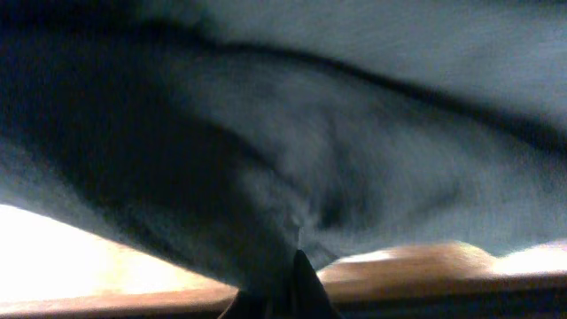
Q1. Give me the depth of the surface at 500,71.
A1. 12.0 centimeters

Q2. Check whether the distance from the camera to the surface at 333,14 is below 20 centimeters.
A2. yes

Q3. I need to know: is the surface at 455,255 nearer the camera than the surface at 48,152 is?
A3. no

